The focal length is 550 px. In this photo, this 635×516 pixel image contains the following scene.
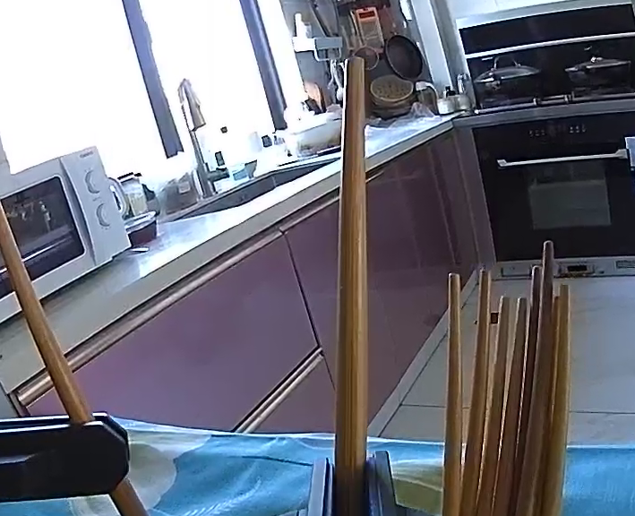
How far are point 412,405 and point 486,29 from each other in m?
1.857

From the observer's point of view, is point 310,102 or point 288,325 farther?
point 310,102

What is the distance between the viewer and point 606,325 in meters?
1.832

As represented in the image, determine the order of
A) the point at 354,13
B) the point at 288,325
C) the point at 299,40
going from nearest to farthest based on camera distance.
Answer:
1. the point at 288,325
2. the point at 299,40
3. the point at 354,13

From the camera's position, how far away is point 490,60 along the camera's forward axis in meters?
2.448

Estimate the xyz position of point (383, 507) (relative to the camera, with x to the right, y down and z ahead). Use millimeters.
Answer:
(12, 45, 92)

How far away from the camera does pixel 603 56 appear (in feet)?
6.945

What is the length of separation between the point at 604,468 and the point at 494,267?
223.2cm

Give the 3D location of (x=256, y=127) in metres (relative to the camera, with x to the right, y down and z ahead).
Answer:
(-0.268, -0.577, 2.372)

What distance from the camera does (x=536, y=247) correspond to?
2.327 meters

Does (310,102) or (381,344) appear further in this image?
(310,102)

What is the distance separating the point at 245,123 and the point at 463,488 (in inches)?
89.01

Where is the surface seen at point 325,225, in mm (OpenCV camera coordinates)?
(20, -84, 1409)

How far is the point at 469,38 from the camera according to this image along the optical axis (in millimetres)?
2529

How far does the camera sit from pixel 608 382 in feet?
4.960

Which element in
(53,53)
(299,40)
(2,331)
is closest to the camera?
(2,331)

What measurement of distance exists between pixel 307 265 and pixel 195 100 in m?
0.595

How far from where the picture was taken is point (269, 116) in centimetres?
245.3

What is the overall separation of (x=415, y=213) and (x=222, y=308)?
42.24 inches

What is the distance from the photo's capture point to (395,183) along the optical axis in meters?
1.811

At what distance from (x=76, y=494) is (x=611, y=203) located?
236.9cm

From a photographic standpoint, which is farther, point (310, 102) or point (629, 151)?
point (310, 102)

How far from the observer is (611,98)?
78.07 inches
